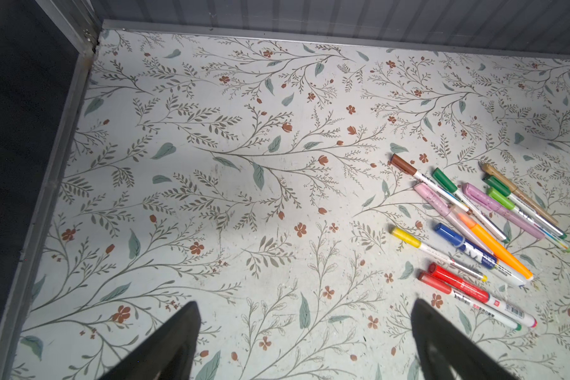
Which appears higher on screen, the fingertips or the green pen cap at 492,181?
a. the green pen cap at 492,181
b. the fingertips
a.
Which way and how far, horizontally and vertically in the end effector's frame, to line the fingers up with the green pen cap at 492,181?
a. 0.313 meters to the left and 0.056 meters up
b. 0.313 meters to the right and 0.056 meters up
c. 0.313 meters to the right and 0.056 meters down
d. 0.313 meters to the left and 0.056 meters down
c.
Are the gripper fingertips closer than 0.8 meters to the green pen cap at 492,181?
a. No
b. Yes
b.
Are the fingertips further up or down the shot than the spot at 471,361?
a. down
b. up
b.
